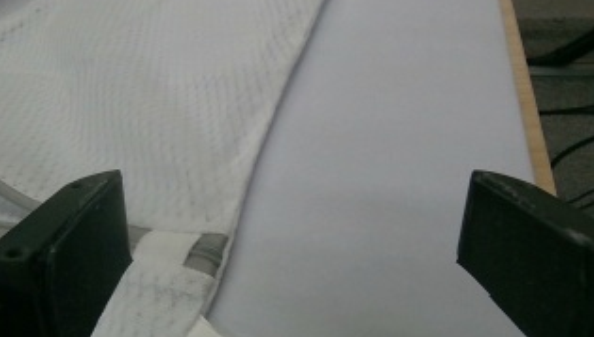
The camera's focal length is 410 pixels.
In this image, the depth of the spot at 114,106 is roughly 24 cm.
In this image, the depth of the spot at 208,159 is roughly 21 cm.
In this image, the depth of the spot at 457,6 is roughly 27 cm.
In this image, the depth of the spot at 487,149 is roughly 20 cm.
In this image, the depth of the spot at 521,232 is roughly 8 cm.
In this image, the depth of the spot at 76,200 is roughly 8 cm.
